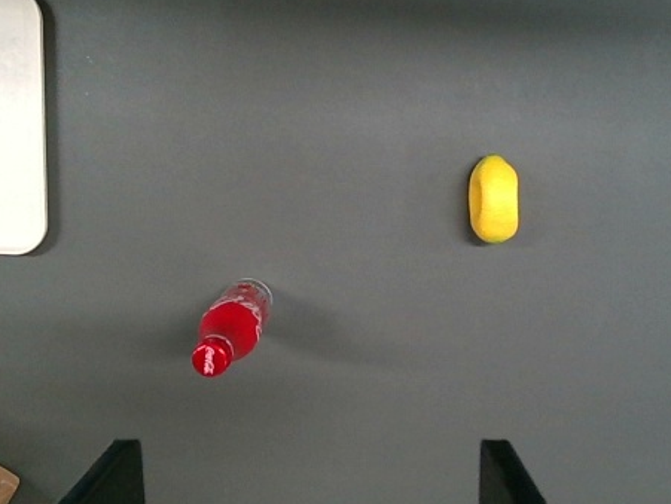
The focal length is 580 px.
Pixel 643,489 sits 0.645 m from the camera.
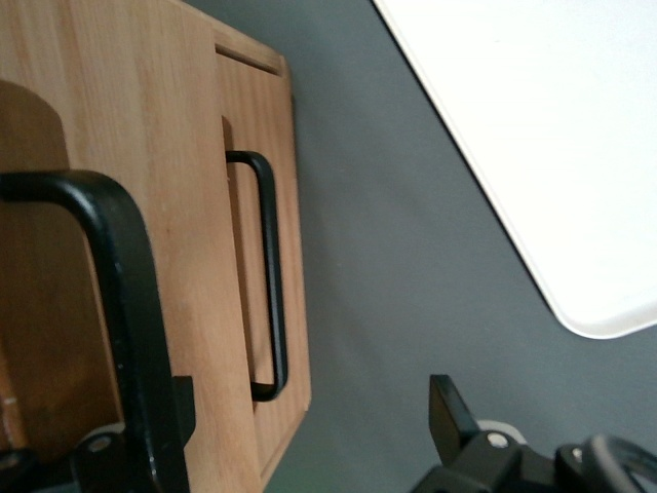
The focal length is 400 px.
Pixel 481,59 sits 0.301 m from the camera.
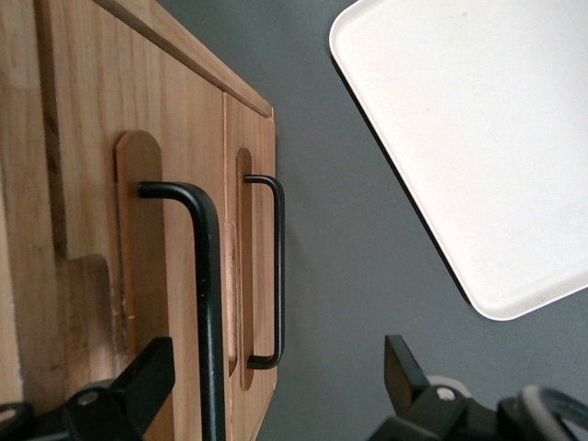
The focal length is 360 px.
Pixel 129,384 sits 0.108 m from the camera.
